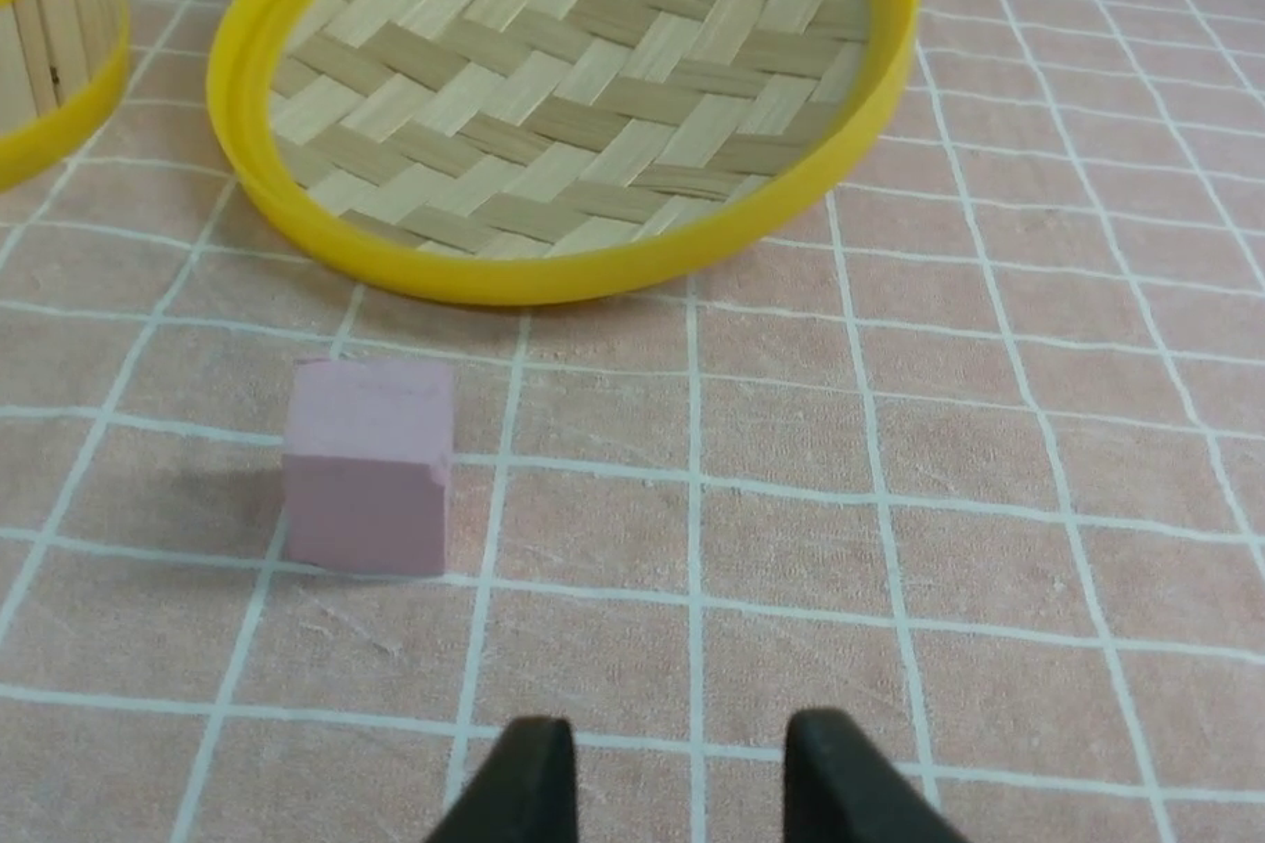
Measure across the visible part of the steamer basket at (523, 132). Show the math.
Actual span ≈ 19.8 cm
Edges: (217, 133), (876, 133)
Apparent span = 876 - 217 = 659 px
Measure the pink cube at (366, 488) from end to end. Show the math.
Actual span ≈ 4.6 cm
Edges: (363, 572), (371, 362)
Apparent span = sqrt((371 - 363)^2 + (572 - 362)^2) = 210 px
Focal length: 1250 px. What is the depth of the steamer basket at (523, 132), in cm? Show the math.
Distance from the camera = focal length * actual span / apparent span = 1250 * 19.8 / 659 = 37.6 cm
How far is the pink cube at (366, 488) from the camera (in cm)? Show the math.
Distance from the camera = focal length * actual span / apparent span = 1250 * 4.6 / 210 = 27.4 cm
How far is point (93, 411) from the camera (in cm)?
30.8
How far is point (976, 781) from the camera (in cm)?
25.7
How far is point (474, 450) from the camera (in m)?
0.313
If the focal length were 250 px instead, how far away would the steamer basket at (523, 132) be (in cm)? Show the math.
Distance from the camera = focal length * actual span / apparent span = 250 * 19.8 / 659 = 7.5 cm
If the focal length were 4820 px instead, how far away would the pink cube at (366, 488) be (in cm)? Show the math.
Distance from the camera = focal length * actual span / apparent span = 4820 * 4.6 / 210 = 105.6 cm
